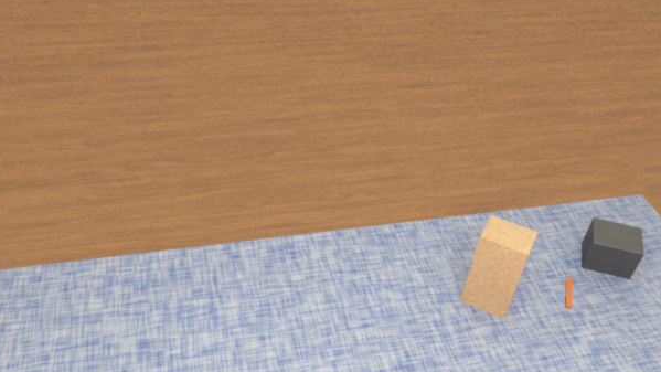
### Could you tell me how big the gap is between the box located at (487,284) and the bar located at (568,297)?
Roughly 8 cm.

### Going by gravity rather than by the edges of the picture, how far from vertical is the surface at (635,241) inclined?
Roughly 90 degrees.

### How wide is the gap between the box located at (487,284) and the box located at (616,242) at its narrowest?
Roughly 15 cm.

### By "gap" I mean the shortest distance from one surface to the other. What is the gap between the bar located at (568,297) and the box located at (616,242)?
Roughly 4 cm.

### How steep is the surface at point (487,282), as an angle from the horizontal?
Roughly 90 degrees.

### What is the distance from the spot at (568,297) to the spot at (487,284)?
Roughly 16 cm.

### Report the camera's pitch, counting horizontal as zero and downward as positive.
Roughly 39 degrees.

